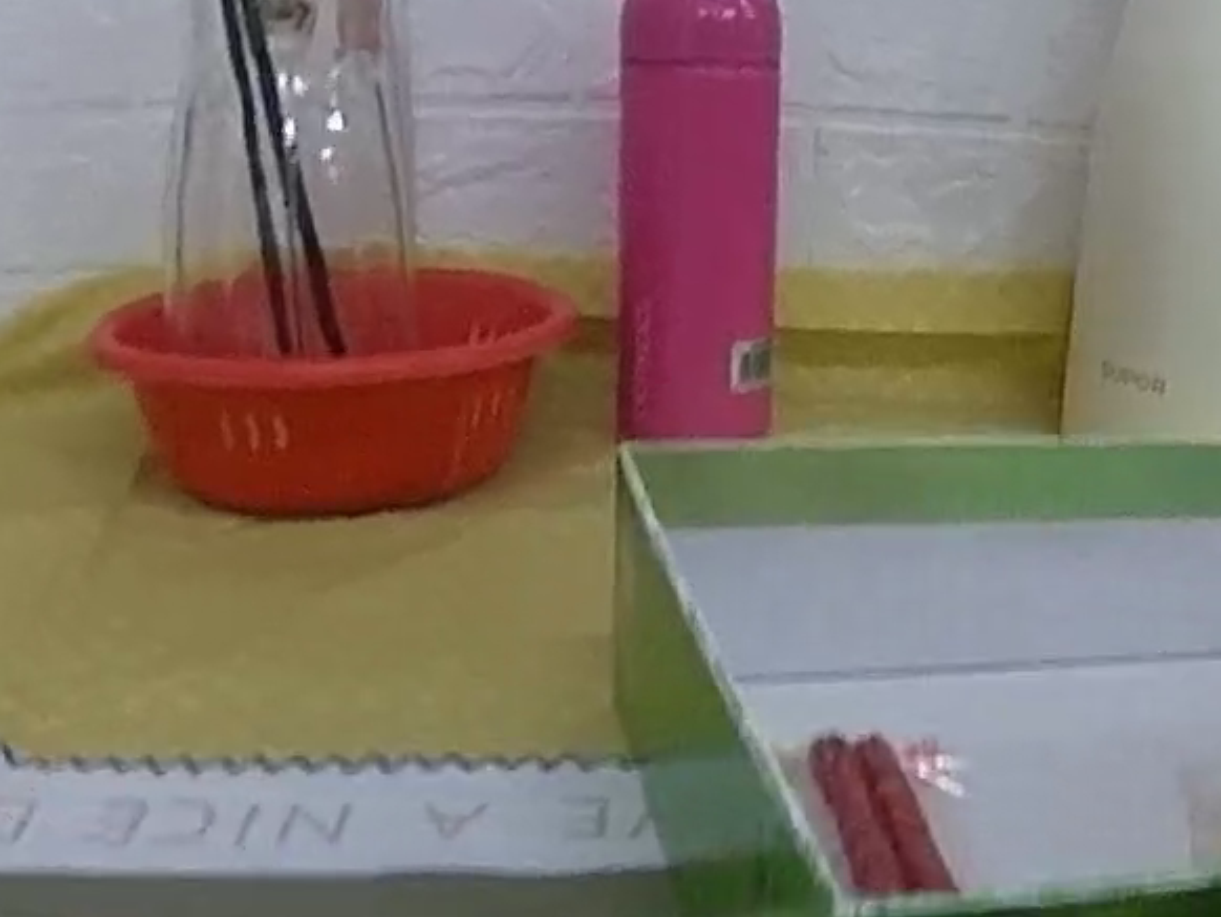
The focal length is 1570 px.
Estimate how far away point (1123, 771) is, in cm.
39.1
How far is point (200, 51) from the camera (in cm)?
50.0
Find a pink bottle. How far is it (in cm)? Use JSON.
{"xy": [703, 13], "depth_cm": 55.9}
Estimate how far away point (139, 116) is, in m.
0.640
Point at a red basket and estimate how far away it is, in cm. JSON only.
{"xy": [389, 431], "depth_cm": 52.8}
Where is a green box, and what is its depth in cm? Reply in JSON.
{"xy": [1087, 620], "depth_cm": 43.6}
